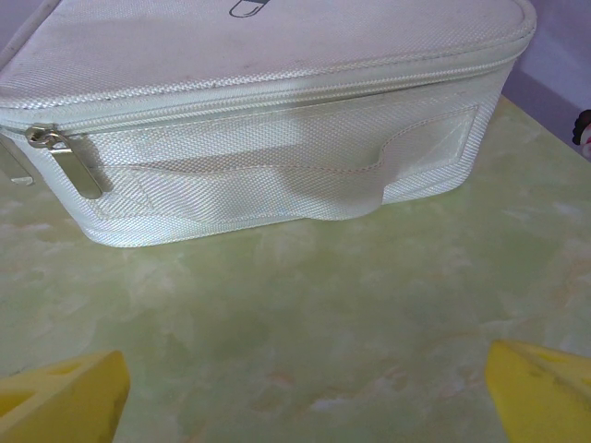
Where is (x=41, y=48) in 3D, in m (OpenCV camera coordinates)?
(-0.125, -0.084, 0.173)

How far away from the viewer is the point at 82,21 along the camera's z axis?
0.196 metres

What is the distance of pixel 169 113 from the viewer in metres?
0.141

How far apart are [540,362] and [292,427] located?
0.100 meters

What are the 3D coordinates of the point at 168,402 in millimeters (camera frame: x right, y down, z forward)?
(-55, 76, 151)

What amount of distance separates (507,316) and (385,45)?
13.5cm

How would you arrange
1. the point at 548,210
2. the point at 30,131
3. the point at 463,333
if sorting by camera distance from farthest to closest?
the point at 548,210, the point at 463,333, the point at 30,131

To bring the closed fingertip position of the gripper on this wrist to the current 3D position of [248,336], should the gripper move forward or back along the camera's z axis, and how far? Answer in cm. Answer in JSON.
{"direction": "forward", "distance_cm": 7.5}

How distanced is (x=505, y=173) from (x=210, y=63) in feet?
0.629

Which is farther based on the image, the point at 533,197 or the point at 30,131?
the point at 533,197

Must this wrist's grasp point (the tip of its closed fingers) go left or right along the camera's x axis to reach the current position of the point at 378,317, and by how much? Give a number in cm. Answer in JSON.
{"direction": "right", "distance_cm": 3.6}

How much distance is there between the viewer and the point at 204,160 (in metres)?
0.158

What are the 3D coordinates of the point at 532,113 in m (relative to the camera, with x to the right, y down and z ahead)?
(0.219, -0.102, 0.332)

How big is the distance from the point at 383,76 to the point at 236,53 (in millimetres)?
65

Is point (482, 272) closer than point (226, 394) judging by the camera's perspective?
No

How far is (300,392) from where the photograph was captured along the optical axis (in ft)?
0.494

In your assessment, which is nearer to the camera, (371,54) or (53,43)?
(371,54)

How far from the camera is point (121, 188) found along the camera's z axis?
0.164 metres

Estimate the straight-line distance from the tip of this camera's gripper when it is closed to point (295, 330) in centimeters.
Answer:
7.7

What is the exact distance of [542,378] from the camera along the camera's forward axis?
0.239 ft

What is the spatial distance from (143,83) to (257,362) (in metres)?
0.126

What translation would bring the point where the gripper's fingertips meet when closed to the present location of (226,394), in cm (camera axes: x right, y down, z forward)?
(-3.2, 3.7, 5.9)

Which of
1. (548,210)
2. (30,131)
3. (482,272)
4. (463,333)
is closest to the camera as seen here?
(30,131)

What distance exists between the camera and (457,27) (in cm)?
15.6

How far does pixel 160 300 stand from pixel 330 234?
9.7 centimetres

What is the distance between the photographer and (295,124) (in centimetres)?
15.4

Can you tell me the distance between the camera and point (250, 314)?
0.176m
